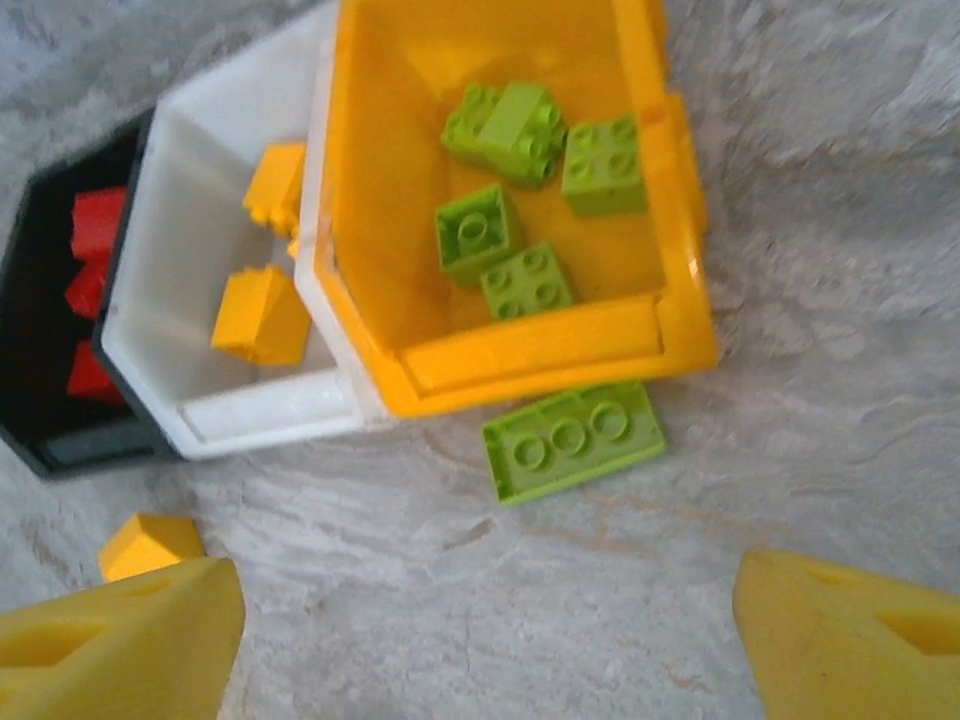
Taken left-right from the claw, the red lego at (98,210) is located 196 millimeters to the left.
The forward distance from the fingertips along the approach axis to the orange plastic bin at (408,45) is 232 millimeters.
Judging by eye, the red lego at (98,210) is 297 millimeters from the camera.
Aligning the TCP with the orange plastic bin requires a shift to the left.
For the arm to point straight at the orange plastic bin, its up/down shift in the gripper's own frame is 89 millimeters up.
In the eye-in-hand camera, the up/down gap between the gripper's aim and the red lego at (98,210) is 15 millimeters up.
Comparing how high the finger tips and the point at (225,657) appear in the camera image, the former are higher.
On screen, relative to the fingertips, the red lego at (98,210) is higher.
